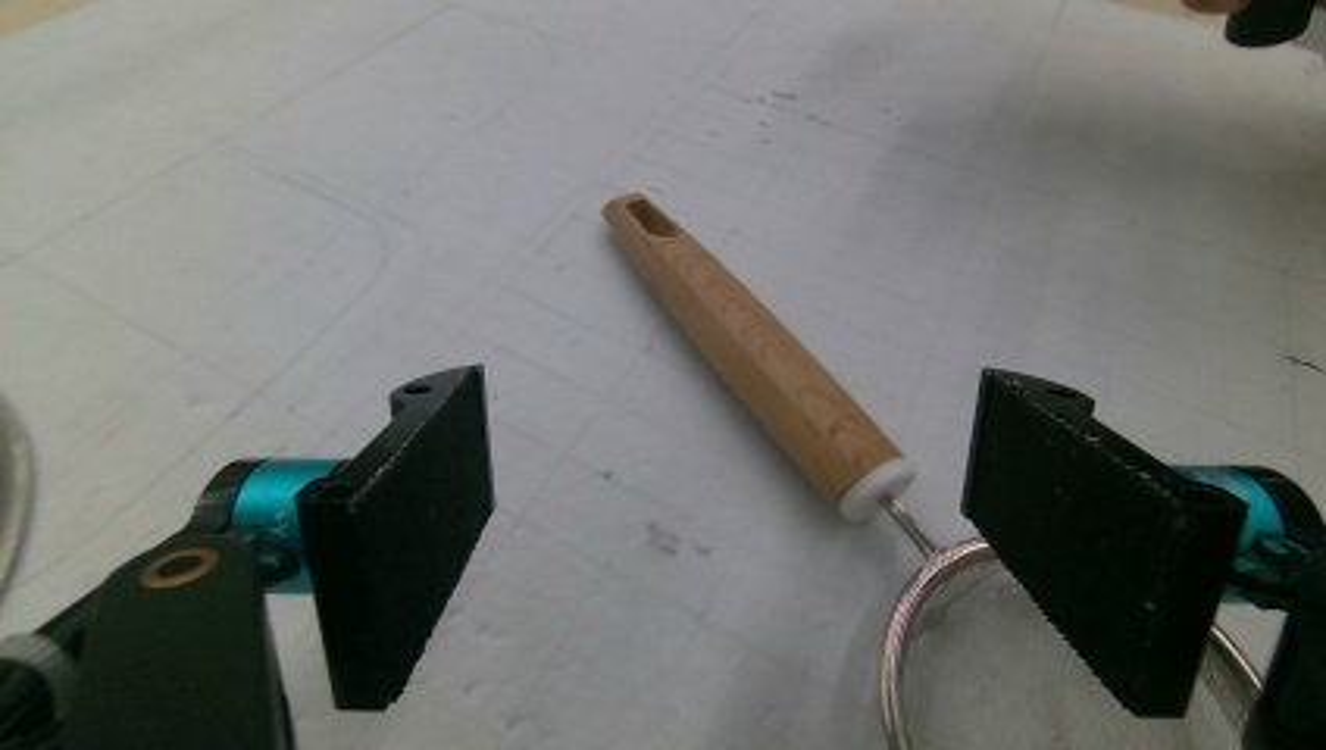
Q: How wide is the wooden handle where the fingers would close on it, in millimeters? Number only.
A: 20
Q: In this picture, how far from the camera is the wooden handle, in millimeters? Number only.
A: 148
